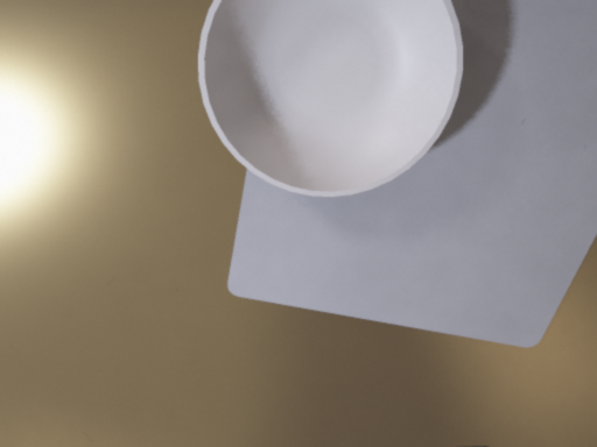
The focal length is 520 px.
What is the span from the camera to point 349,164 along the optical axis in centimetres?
28.4

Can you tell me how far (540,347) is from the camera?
361 mm

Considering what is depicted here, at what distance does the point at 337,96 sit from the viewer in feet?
0.92

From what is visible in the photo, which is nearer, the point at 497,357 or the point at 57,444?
the point at 497,357

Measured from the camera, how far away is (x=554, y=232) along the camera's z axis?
31.9 cm

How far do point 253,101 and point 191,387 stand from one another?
222 millimetres

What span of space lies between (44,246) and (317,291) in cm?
17.8

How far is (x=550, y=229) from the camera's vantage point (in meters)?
0.32

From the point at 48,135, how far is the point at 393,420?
312 mm

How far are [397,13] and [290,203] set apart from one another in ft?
0.40

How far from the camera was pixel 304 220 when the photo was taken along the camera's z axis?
1.045 feet

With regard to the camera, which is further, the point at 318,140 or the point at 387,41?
the point at 318,140

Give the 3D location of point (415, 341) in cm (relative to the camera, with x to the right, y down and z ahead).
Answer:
(8.2, 8.3, 36.1)

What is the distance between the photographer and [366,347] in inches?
14.34

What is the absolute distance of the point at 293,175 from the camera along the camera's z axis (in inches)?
11.05

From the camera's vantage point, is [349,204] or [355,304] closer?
[349,204]

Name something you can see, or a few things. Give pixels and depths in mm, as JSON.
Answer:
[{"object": "bowl", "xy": [329, 87], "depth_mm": 278}]

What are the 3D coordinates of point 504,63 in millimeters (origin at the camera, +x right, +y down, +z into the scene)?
(109, -85, 274)
